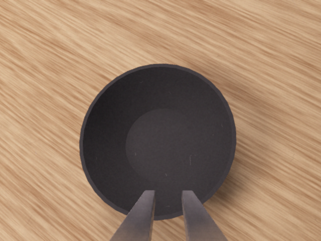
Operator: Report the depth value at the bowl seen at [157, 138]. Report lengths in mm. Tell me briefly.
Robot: The depth of the bowl seen at [157, 138] is 243 mm.
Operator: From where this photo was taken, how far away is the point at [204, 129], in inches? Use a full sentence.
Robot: Along the camera's viewing axis, the point at [204, 129] is 9.2 in out.
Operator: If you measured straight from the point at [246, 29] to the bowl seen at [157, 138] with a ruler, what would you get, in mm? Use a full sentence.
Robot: A string stretched from the point at [246, 29] to the bowl seen at [157, 138] would measure 133 mm.
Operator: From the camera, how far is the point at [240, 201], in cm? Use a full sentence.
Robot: The range from the camera to the point at [240, 201] is 22.1 cm.
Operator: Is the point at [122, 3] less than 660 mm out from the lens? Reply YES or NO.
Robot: YES.
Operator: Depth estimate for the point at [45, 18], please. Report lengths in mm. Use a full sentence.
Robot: The range from the camera to the point at [45, 18] is 310 mm.
